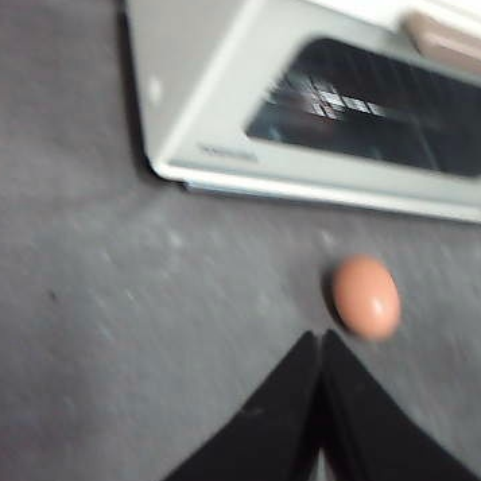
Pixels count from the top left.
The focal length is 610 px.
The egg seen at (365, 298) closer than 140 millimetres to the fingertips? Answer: no
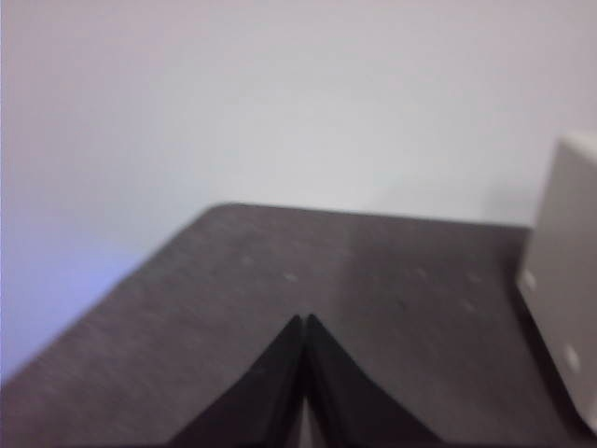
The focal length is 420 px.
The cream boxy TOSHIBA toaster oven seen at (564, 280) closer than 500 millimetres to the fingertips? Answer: yes
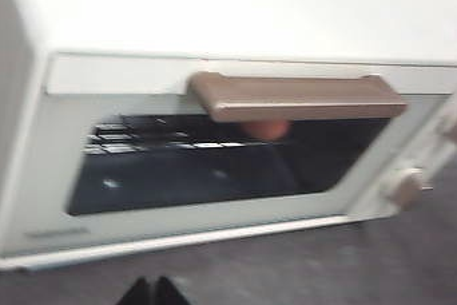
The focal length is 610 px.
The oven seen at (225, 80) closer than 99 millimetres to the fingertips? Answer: no
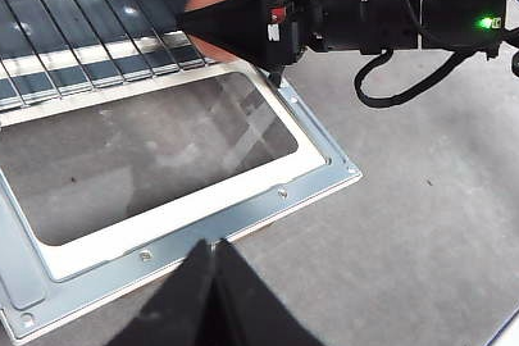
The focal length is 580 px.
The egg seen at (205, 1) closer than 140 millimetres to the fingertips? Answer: no
